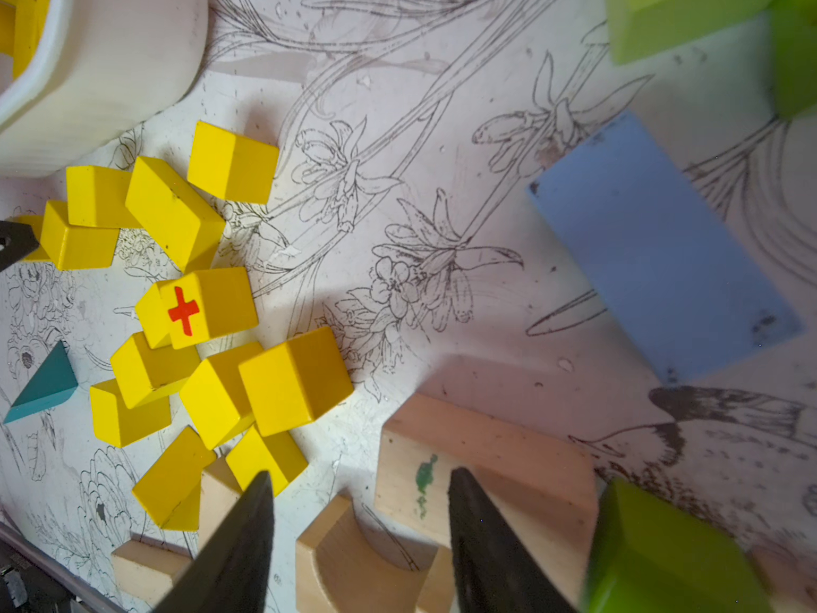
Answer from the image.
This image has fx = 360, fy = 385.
Which way is the yellow cube at (296,379) from the fingertips, left or right, and how far in inches? Reply in plain English.
Answer:
The off-center distance of the yellow cube at (296,379) from the gripper centerline is 0.9 inches left.
How far from the tips of my gripper is the white bin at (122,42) in inches? Reply in plain English.
Answer:
Measured at the fingertips, my distance to the white bin is 7.0 inches.
The yellow block at (179,219) sideways from the fingers: how far in inches? Reply in plain English.
Answer:
Taken left-right from the claw, the yellow block at (179,219) is located 3.6 inches left.
tell me up or down in the wrist image to point at the yellow block at (179,219)
Reply in plain English.
Answer:
The gripper, to aim squarely at the yellow block at (179,219), must move in the image up.
If we only count the gripper's forward direction, how far is the yellow cube at (296,379) from the fingertips in inches? Reply in plain English.
Answer:
Depth-wise, along the approach, the yellow cube at (296,379) lies in front of the fingers by 1.6 inches.
Distance from the jaw tips to the yellow block at (179,219) along the approach axis in inches? Reply in plain English.
Answer:
The yellow block at (179,219) lies ahead of the gripper tips, along the gripper axis, by 4.3 inches.
